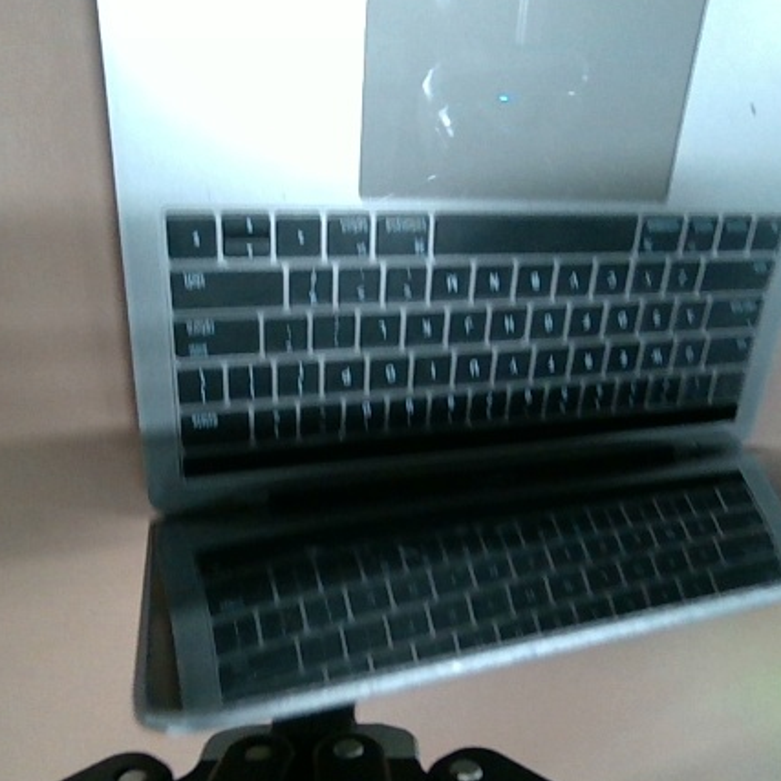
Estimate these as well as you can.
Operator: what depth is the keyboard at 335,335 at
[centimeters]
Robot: 28.1 cm
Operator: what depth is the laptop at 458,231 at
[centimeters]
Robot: 27.8 cm
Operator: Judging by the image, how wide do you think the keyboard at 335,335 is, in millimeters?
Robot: 99 mm
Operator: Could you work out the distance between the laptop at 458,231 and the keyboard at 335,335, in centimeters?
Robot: 6.3 cm
